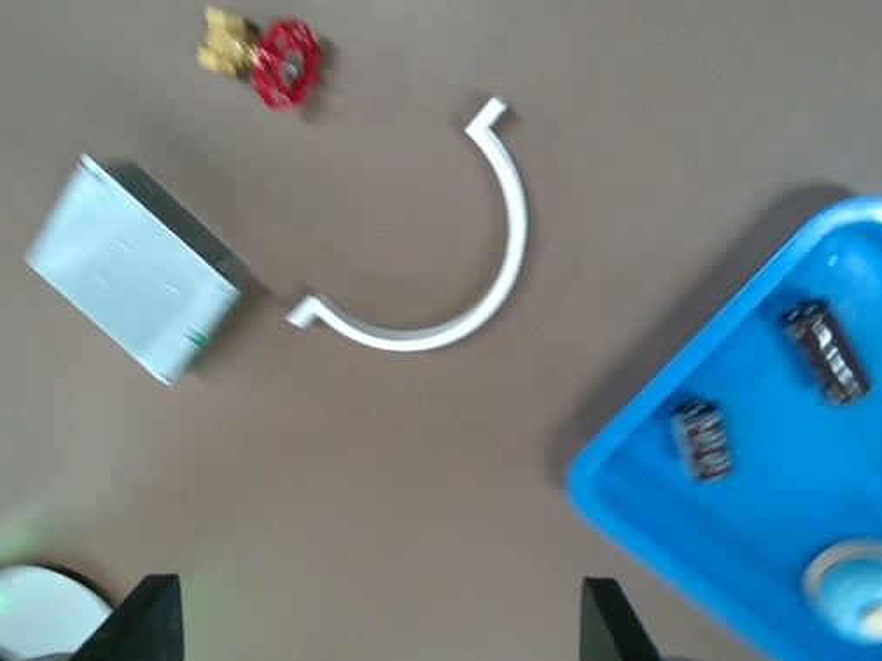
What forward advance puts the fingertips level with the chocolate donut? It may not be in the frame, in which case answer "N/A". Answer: N/A
